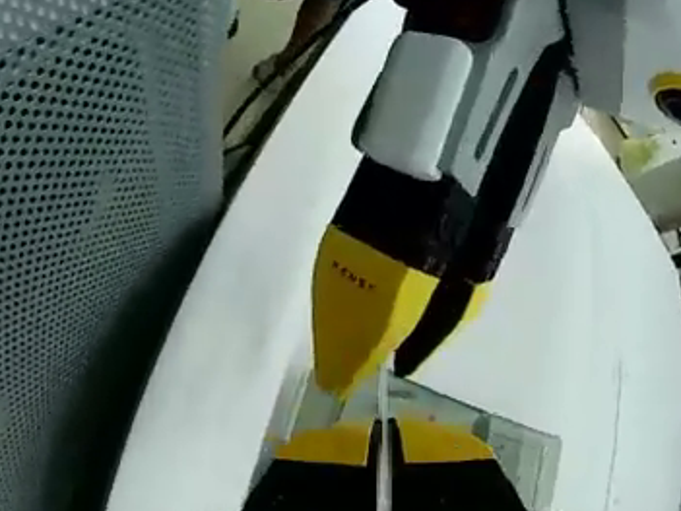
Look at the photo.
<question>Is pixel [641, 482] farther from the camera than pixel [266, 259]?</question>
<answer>Yes</answer>
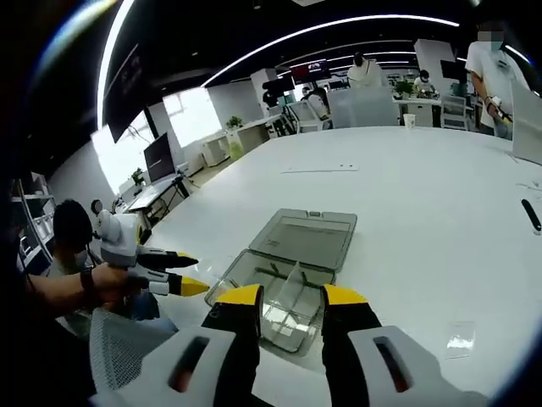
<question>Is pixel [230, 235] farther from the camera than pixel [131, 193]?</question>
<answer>No</answer>
